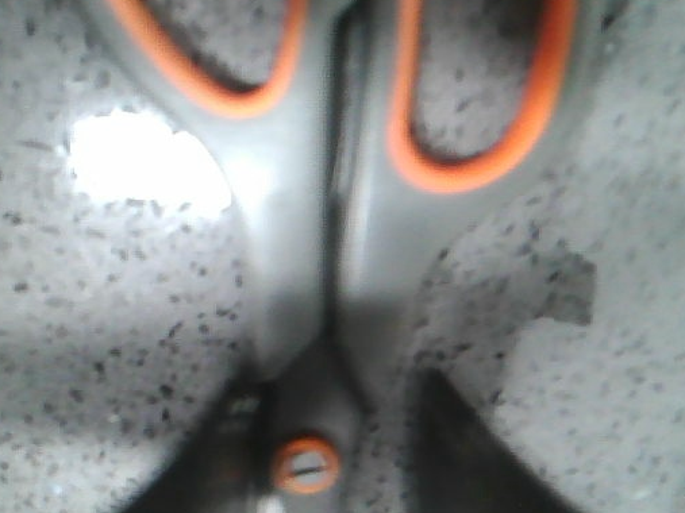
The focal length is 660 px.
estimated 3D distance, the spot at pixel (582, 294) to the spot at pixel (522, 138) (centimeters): 3.5
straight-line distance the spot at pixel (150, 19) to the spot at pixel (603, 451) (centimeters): 11.3
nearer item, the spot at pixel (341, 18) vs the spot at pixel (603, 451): spot at pixel (341, 18)
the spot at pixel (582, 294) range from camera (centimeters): 12.1
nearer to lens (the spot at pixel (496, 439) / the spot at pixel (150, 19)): spot at pixel (150, 19)
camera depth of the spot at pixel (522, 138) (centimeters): 10.3
